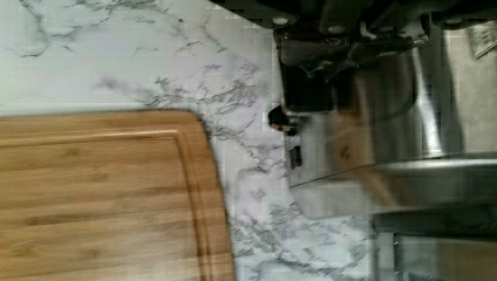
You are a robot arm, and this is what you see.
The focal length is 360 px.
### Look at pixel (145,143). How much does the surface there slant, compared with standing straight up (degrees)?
88°

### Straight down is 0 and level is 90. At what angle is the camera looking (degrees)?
13°

